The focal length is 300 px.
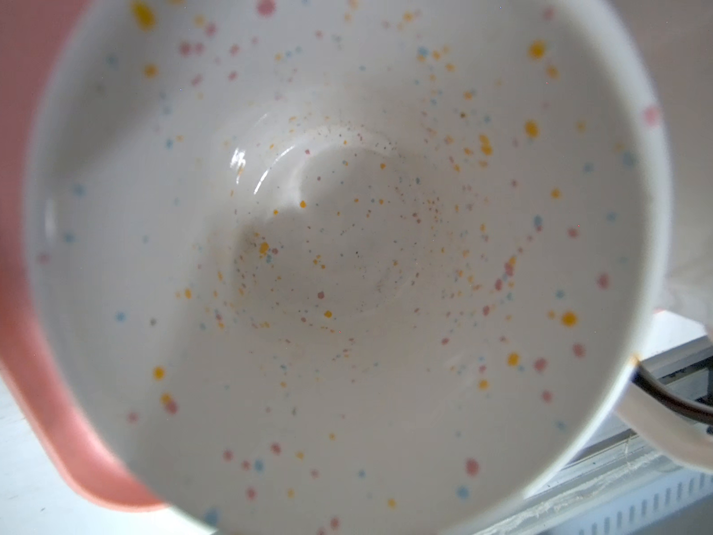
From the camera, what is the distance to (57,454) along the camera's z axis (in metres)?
0.121

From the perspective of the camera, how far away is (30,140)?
103 millimetres

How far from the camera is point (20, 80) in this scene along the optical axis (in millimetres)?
98

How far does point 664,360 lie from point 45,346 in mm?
353

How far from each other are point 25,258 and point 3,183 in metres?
0.027

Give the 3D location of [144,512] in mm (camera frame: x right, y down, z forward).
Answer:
(-107, 115, 148)

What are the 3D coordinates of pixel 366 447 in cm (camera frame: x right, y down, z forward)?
(0.2, 3.7, 6.8)

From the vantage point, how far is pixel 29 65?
3.87 inches

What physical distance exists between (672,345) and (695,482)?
0.124 meters

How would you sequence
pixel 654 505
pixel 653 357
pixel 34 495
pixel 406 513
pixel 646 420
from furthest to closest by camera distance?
pixel 654 505
pixel 653 357
pixel 34 495
pixel 646 420
pixel 406 513

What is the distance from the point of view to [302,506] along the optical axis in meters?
0.055

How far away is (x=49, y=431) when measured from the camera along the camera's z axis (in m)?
0.119

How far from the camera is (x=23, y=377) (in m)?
0.113

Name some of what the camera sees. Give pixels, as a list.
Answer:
- speckled white mug (333,255)

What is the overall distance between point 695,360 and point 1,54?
403mm

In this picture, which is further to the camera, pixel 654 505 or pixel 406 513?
pixel 654 505

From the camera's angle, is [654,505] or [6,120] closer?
[6,120]

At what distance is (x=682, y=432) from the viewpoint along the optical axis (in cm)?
9.0
